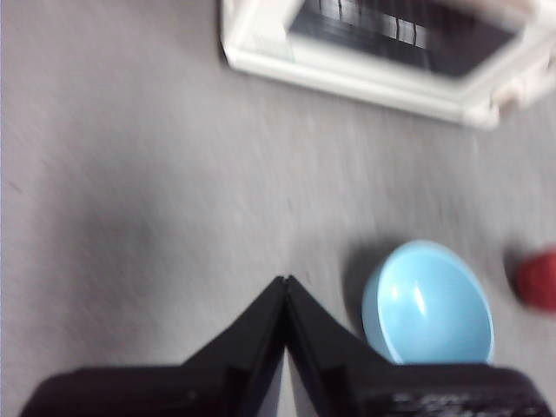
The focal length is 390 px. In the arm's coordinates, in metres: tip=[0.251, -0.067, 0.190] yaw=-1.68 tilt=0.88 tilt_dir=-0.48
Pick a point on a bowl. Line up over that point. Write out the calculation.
Bowl: pixel (427, 304)
Spot straight below the gripper: (181, 348)
Gap right in the image ≈ 0.227 m
Gap up in the image ≈ 0.048 m
Image right, in the arm's axes = (cos(yaw), sin(yaw)) = (cos(-1.68), sin(-1.68)) = (-0.109, -0.994)
Image up, in the arm's axes = (-sin(yaw), cos(yaw)) = (0.994, -0.109)
Move = gap right × image right + gap up × image up = 0.227 × (-0.109, -0.994) + 0.048 × (0.994, -0.109) = (0.023, -0.231) m
Target = tip + move = (0.251, -0.067) + (0.023, -0.231) = (0.274, -0.298) m
Distance to move = √(0.023² + (-0.231)²) = 0.232 m
Lined up before moving (within 0.02 m)? 0.232 ≥ 0.02, so no
